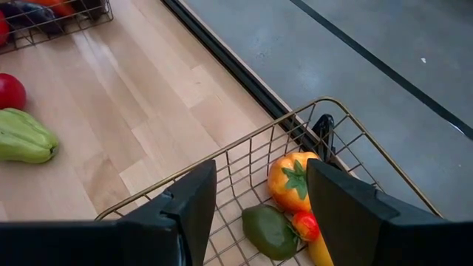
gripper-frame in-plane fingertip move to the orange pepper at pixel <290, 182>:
54 mm right / 104 mm down
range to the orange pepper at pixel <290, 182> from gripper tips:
199 mm
